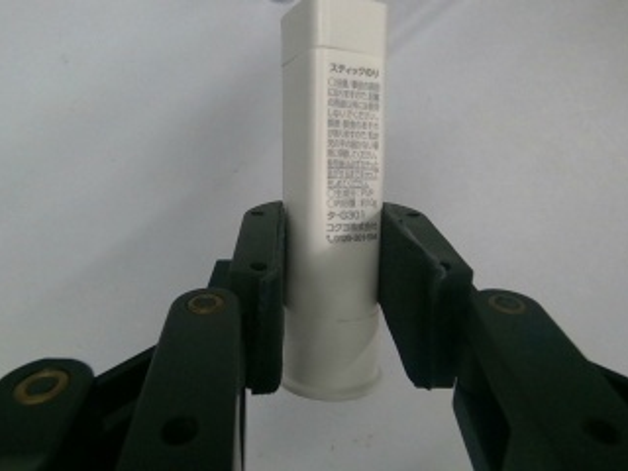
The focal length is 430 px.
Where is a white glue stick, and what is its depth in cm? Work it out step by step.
Pixel: (334, 197)
Edges: (283, 200), (381, 200)
Apparent span = 381 - 283 = 98 px
Physical span ≈ 2.3 cm
Distance from the camera = focal length × physical span / apparent span = 430 × 2.3 / 98 = 10.1 cm
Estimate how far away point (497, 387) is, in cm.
6.2
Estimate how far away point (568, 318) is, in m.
0.180
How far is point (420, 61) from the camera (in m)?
0.177
